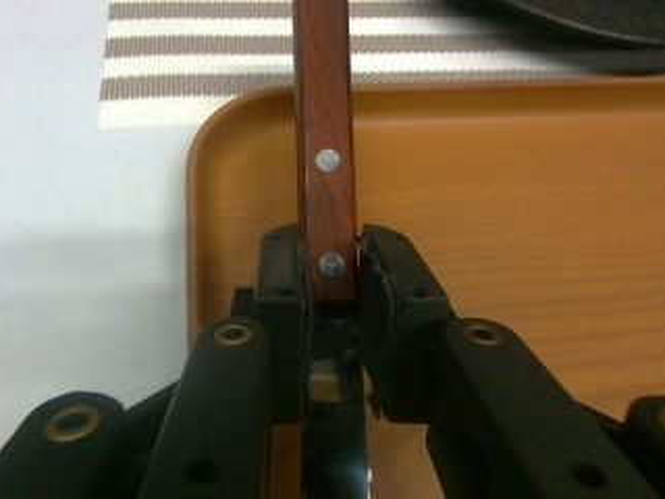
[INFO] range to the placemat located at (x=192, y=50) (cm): 17.6
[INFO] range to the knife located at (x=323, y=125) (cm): 9.8
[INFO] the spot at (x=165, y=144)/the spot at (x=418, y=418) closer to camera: spot at (x=418, y=418)
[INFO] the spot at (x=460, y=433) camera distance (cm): 6.7
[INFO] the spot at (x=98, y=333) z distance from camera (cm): 12.2
